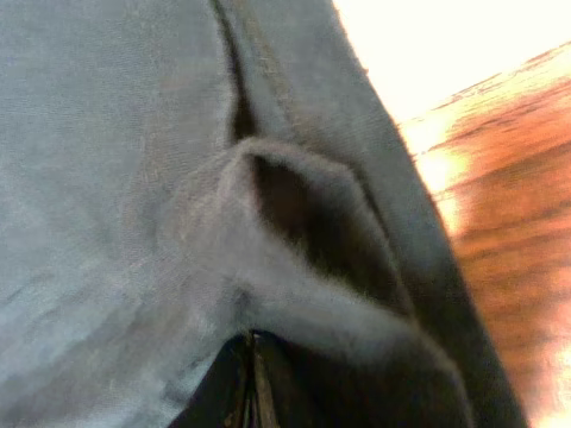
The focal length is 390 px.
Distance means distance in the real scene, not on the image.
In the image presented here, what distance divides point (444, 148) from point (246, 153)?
4.0cm

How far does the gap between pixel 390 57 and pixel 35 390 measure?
0.159 m

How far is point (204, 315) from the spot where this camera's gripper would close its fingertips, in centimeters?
1.5

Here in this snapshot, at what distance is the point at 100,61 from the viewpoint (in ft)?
0.317

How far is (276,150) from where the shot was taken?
3.27 inches

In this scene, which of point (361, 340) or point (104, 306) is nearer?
point (361, 340)

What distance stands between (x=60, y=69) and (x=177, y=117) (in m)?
0.042

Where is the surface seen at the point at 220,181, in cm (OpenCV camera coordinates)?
(-1.5, -0.8, 8.8)

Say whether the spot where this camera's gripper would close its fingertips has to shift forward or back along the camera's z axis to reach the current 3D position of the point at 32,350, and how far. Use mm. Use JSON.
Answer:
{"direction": "forward", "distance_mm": 35}

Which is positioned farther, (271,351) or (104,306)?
(104,306)

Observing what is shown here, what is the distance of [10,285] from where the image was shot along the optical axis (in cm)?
12.8

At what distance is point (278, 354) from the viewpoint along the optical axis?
0.256ft

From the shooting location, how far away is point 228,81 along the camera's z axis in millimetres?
85

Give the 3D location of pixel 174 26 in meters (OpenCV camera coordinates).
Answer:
(-0.026, -0.044, 0.087)

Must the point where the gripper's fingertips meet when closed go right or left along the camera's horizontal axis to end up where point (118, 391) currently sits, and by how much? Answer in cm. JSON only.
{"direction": "left", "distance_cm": 4.3}

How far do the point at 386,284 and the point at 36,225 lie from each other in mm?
107

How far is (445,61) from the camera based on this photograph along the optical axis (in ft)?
0.237

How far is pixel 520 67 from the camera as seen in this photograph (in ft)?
0.226

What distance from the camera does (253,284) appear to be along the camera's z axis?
0.290ft

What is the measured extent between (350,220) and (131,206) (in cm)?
5.8

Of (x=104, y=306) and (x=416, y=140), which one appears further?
(x=104, y=306)

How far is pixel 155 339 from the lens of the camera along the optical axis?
0.105 metres

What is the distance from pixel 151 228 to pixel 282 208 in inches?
1.49

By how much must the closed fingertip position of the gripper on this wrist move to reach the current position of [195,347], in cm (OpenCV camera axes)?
(-1.5, 0.1, 0.5)

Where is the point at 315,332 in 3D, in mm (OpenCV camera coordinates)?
(7, 26, 87)
